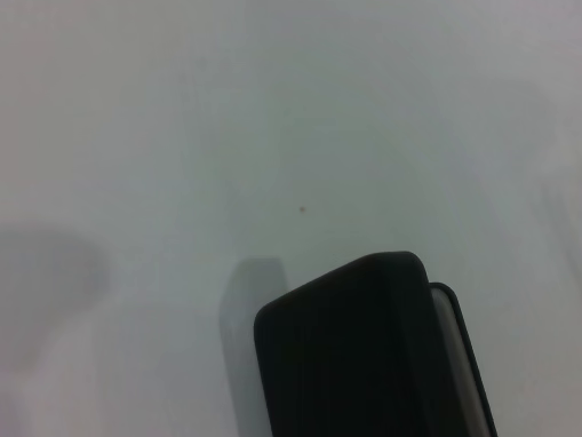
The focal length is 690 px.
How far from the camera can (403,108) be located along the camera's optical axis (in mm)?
300

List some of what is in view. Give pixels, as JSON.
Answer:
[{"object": "case", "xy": [361, 395]}]

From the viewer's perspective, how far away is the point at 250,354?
0.25m

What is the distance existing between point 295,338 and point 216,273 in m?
0.05

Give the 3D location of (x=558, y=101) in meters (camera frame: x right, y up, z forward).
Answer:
(0.120, 0.053, 0.319)

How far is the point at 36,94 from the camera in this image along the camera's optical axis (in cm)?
26.5

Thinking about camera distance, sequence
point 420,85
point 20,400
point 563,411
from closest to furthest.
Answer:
point 20,400 < point 563,411 < point 420,85

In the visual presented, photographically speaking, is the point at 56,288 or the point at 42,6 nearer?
the point at 56,288

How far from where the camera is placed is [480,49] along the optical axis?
0.32 m

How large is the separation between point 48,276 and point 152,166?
0.183 feet

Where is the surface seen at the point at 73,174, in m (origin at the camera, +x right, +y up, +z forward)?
(-0.080, 0.016, 0.258)

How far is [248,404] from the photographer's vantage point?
0.24m

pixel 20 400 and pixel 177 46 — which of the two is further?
pixel 177 46

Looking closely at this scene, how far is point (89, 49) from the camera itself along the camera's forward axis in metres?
0.28

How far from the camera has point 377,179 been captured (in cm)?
28.6

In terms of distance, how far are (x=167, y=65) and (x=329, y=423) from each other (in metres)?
0.16

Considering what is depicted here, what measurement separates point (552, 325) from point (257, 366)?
0.398 feet

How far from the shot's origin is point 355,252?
27.3 centimetres
